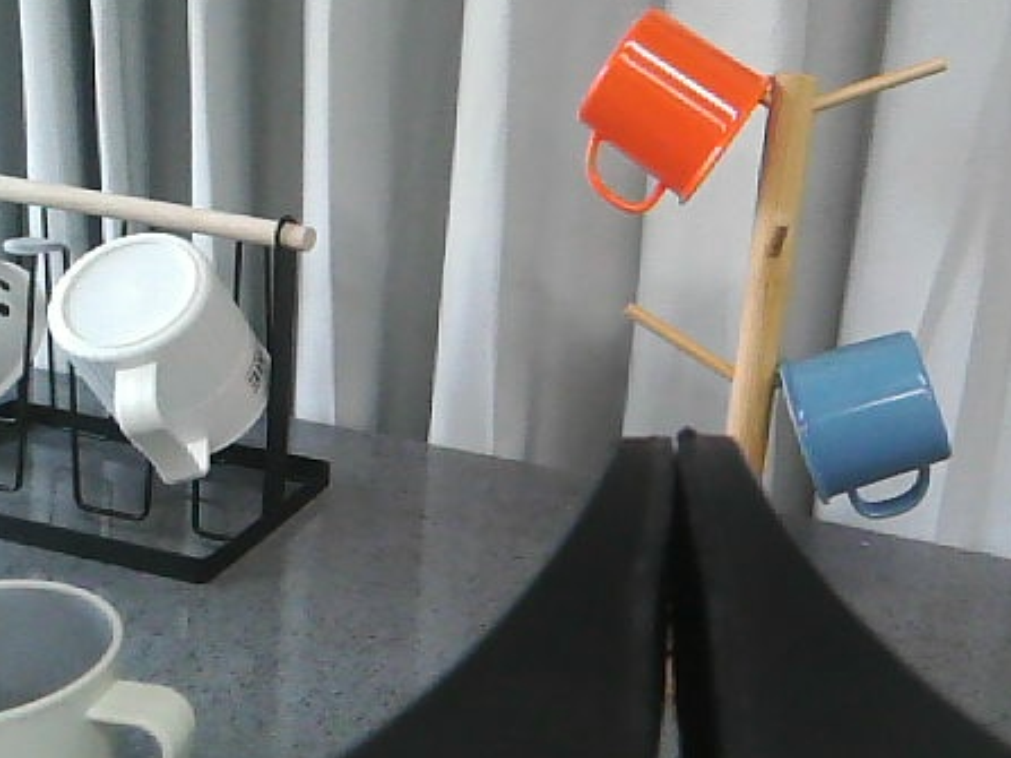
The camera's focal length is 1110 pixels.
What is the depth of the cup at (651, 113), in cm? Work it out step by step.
True size ≈ 6.7 cm
Edge pixels: (598, 77), (717, 159)
Size in pixels = √((717 - 598)² + (159 - 77)²) = 145 px
Distance from the camera = focal length · true size / size in pixels = 1110 · 6.7 / 145 = 51.3 cm
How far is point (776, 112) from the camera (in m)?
0.52
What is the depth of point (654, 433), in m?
0.74
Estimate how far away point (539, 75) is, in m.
0.71
